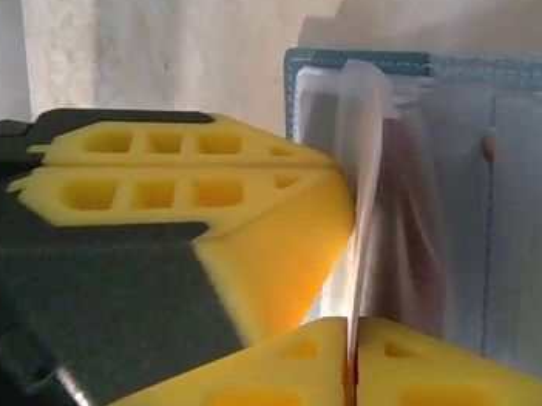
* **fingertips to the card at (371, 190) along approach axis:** 3.6 cm.
